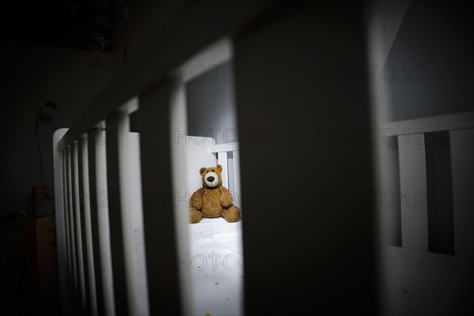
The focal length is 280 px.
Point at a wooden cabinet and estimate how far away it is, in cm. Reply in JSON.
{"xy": [41, 259], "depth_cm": 138.6}
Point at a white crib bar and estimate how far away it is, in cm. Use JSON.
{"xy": [118, 205], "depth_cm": 66.5}
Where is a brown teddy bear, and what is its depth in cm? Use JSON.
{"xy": [212, 198], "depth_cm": 146.2}
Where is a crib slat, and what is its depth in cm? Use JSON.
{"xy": [82, 218], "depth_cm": 95.4}
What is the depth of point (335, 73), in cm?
36.6
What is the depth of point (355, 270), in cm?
36.1
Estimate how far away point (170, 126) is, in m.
0.502
